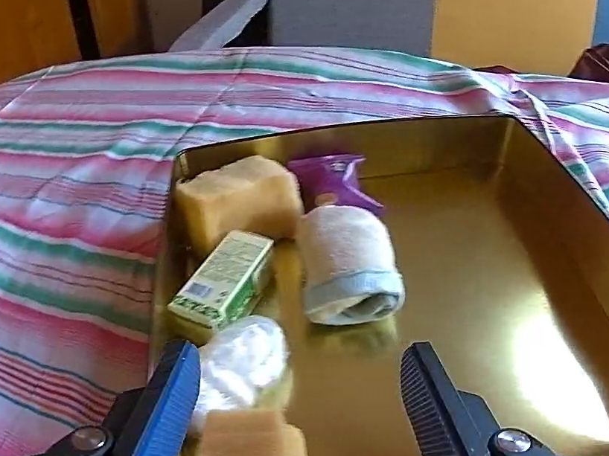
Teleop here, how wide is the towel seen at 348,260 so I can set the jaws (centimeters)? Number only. 5.2
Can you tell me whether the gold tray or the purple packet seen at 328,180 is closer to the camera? gold tray
